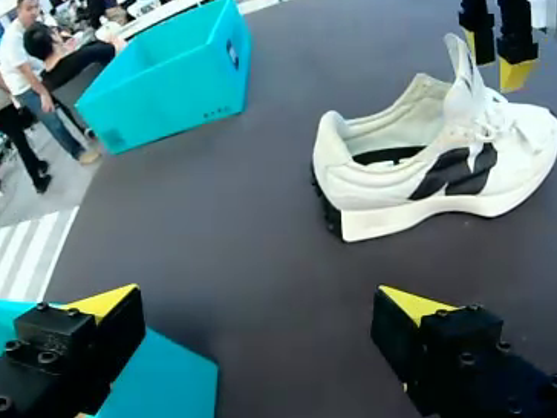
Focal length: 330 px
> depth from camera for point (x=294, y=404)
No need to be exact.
24 centimeters.
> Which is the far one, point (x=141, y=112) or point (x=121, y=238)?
Point (x=141, y=112).
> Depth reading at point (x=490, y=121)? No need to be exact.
24 centimeters.
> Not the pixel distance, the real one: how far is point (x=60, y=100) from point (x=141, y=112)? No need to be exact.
141 centimeters.
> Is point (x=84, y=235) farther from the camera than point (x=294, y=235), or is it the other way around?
Point (x=84, y=235).
